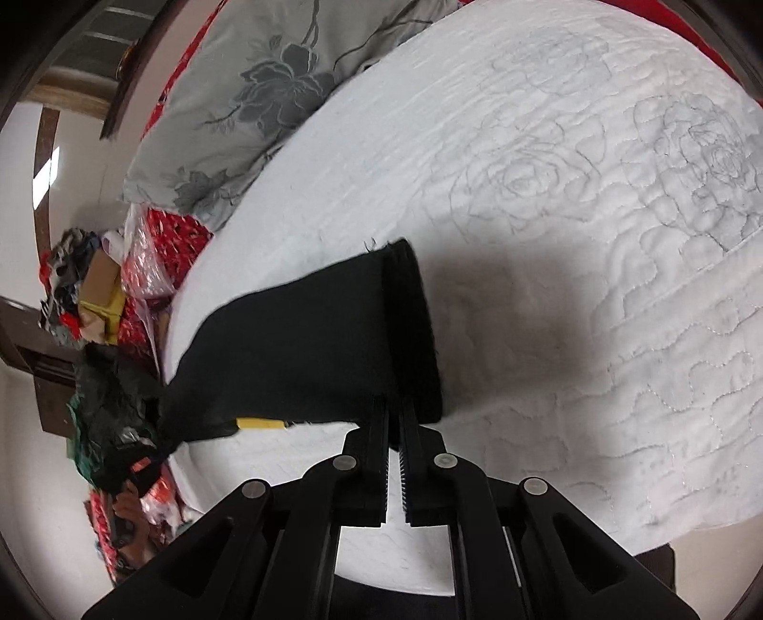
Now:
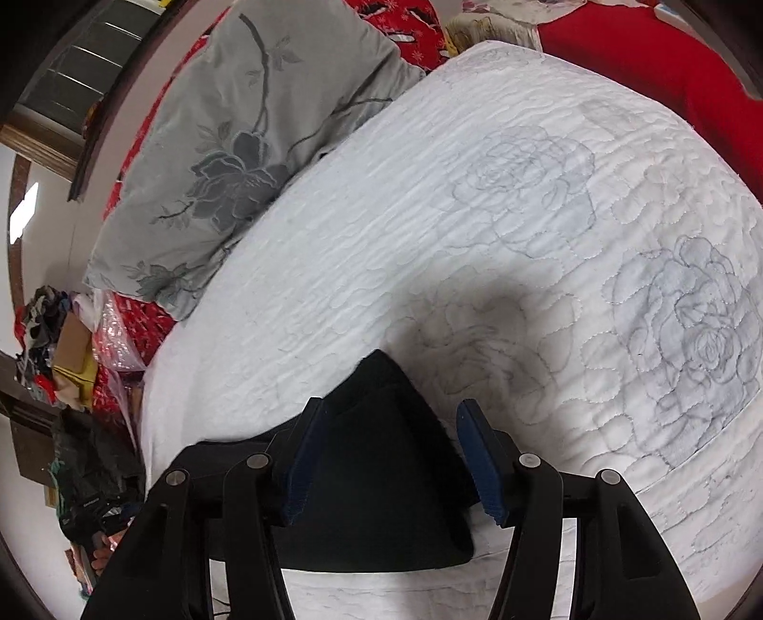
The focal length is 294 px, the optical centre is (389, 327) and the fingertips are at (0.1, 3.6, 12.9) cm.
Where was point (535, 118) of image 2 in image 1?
[559, 23]
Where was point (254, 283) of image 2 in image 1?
[294, 174]
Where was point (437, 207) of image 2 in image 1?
[478, 75]
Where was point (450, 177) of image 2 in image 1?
[489, 57]
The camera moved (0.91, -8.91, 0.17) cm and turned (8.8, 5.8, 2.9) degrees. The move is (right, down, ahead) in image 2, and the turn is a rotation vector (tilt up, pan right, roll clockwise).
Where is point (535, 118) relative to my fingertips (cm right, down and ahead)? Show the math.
Match in image 1: (559, 23)
Lens distortion: too large to triangulate
Estimated depth ~ 15.6 cm
Right of the camera ~ 10.9 cm
Down from the camera ~ -15.5 cm
From the fingertips = (right, down, depth) - fingertips = (10.9, -15.5, 15.6) - (0.1, 3.6, 12.9) = (10.8, -19.1, 2.7) cm
Would the fingertips close on that exact spot? no
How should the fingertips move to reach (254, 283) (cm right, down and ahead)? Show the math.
Match in image 1: (294, 174)
Lens distortion: too large to triangulate
Estimated depth ~ 31.1 cm
Right of the camera ~ -15.5 cm
Down from the camera ~ -5.2 cm
From the fingertips = (right, down, depth) - fingertips = (-15.5, -5.2, 31.1) - (0.1, 3.6, 12.9) = (-15.6, -8.8, 18.2) cm
Would the fingertips close on that exact spot? no
